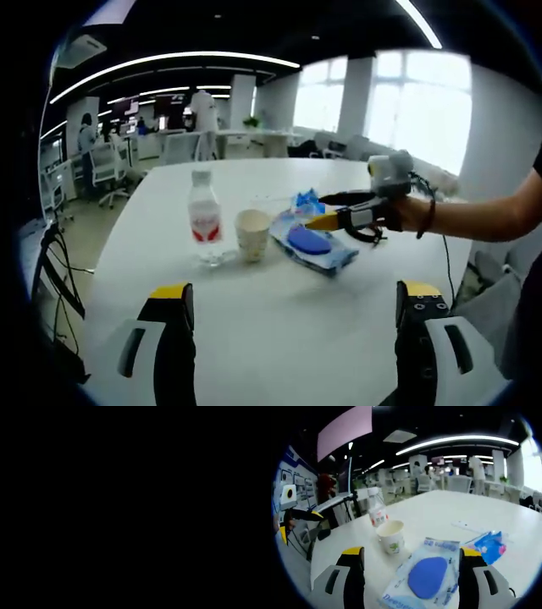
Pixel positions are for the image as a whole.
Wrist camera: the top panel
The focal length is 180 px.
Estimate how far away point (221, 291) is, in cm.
25.7
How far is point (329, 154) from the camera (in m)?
2.602
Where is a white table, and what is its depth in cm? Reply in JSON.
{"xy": [279, 338], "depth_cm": 20.0}
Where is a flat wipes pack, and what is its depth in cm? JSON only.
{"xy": [312, 244], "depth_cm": 38.2}
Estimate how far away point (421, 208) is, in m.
0.239
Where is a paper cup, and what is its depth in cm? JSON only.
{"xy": [253, 235], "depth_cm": 29.1}
